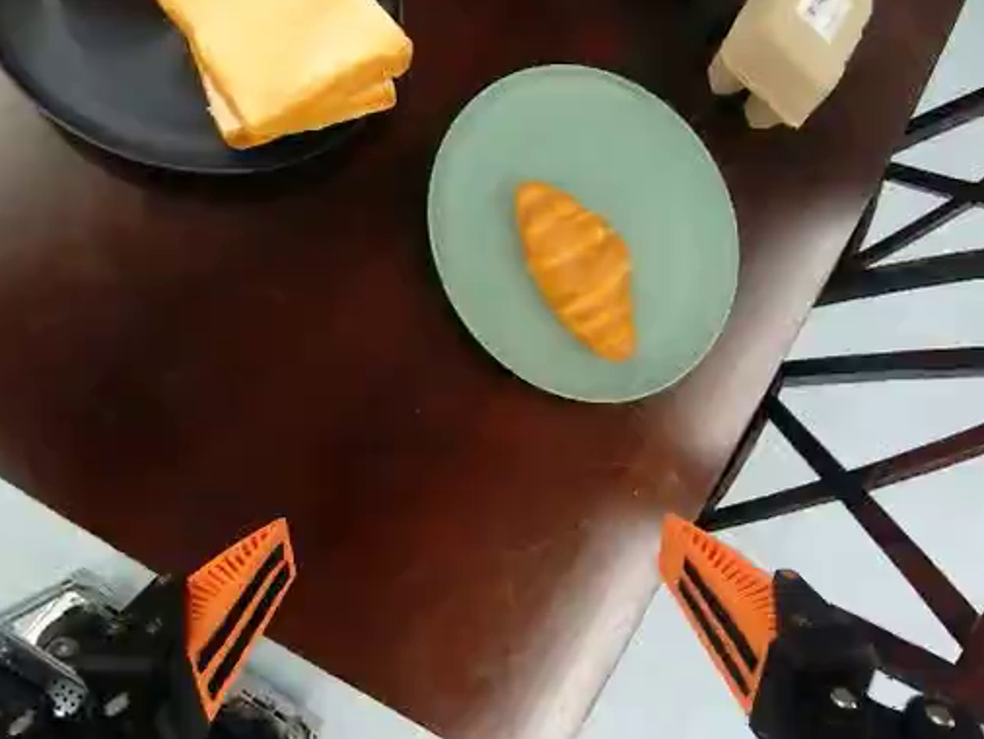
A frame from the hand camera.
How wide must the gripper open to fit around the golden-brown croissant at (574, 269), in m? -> 0.068 m
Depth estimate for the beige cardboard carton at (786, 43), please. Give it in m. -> 0.346 m
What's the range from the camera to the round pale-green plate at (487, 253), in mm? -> 334 mm
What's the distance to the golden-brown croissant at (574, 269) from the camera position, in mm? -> 315 mm
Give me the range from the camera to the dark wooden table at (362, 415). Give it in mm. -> 311 mm
